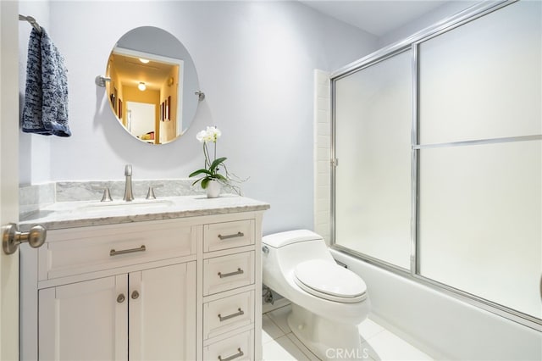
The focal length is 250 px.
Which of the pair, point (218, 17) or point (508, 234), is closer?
point (508, 234)

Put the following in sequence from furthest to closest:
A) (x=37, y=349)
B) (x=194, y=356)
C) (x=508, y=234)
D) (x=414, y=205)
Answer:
(x=414, y=205) → (x=508, y=234) → (x=194, y=356) → (x=37, y=349)

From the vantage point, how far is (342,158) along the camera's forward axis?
7.04ft

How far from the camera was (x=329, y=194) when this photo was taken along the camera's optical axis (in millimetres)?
2211

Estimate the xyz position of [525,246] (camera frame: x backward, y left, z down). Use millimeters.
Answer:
(-1275, -1290, 333)

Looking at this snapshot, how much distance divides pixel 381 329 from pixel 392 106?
5.08 feet

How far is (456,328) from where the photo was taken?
137 cm

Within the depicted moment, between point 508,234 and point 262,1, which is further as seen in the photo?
point 262,1

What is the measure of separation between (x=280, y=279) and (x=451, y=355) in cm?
101

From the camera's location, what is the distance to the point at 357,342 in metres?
1.39

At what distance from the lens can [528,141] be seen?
1229 mm

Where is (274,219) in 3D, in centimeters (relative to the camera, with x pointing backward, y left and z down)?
(-192, -3, 29)

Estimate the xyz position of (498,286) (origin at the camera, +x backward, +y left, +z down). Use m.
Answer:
(-1.34, -1.21, 0.56)

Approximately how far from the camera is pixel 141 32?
56.2 inches

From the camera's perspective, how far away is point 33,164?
1075mm

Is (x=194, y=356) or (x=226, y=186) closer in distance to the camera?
(x=194, y=356)

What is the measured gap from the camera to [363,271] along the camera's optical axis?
6.17ft

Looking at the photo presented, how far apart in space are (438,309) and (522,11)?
163 cm

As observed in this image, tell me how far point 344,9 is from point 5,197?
247 centimetres

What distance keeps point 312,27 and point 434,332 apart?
2319 mm

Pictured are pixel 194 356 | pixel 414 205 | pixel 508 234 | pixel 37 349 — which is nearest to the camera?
pixel 37 349

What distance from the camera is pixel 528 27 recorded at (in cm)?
126

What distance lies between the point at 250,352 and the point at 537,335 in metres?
1.30
